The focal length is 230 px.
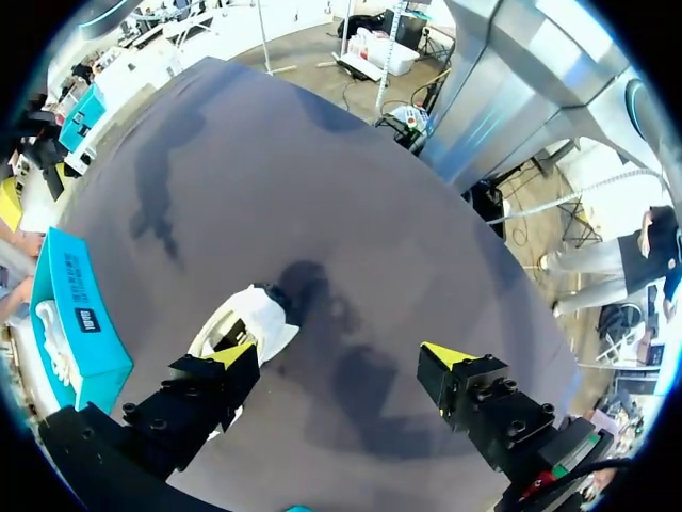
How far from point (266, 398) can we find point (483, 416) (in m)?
0.315

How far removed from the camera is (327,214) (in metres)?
0.335

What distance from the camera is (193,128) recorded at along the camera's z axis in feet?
1.164

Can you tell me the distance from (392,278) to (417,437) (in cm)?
27.9

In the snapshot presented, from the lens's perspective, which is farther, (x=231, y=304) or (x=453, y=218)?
(x=453, y=218)

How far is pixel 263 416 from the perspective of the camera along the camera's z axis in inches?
10.56

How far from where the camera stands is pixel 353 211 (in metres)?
0.339

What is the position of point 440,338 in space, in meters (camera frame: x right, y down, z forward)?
(0.157, 0.121, 0.312)

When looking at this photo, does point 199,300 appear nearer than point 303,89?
Yes

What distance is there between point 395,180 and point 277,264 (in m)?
0.235

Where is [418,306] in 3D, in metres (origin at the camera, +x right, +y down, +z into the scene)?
(0.118, 0.068, 0.319)

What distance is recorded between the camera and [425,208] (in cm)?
35.1

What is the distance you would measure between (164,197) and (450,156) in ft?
2.492

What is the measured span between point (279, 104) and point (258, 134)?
9.7cm

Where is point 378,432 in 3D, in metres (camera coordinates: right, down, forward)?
(0.061, 0.269, 0.276)

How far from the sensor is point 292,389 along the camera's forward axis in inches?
11.09

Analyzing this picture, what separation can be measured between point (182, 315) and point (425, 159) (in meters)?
0.830

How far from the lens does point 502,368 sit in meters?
0.064

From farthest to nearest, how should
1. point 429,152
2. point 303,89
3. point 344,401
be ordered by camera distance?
point 429,152 > point 303,89 > point 344,401

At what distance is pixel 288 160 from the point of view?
34.9 cm

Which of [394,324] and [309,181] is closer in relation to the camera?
[394,324]

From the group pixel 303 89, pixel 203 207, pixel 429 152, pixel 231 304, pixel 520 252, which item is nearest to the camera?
pixel 231 304

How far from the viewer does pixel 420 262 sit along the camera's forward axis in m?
0.332
